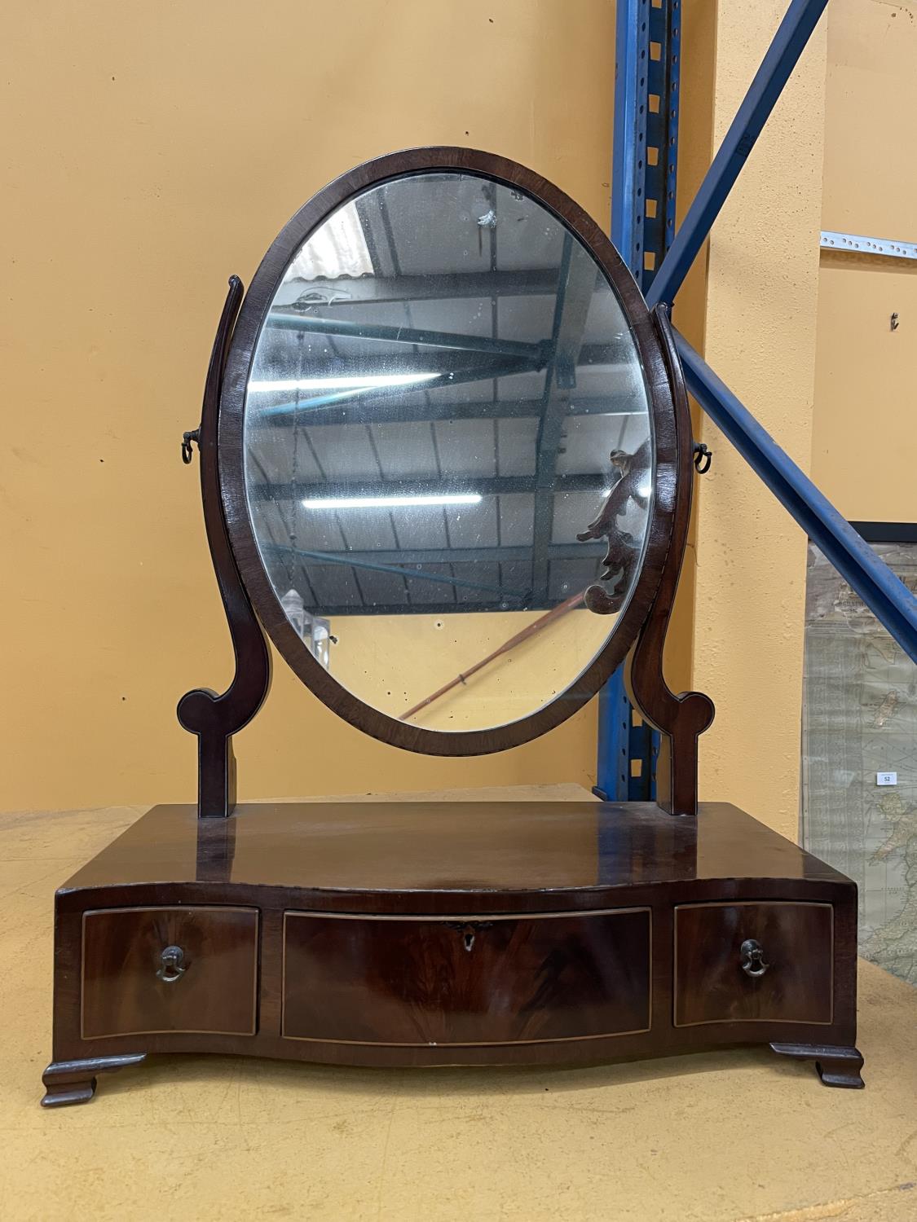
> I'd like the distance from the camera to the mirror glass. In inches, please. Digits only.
32.2
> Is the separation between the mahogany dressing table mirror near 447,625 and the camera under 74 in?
yes
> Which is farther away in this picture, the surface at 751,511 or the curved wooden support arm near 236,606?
surface at 751,511
